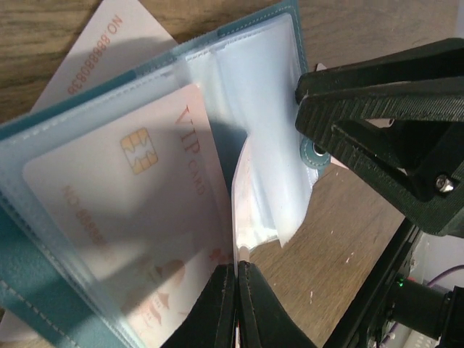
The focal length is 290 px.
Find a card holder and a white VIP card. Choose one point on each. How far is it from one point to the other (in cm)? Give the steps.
Card holder: pixel (245, 65), depth ≈ 11.0 cm
White VIP card: pixel (134, 191), depth ≈ 8.1 cm
Difference across the image ≈ 5.8 cm
Depth difference = 11.0 - 8.1 = 2.9 cm
Distance = √(difference across the image² + depth difference²) = √(5.8² + 2.9²) = 6.5 cm
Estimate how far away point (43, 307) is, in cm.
7.3
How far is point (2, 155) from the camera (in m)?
0.06
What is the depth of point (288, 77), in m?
0.13
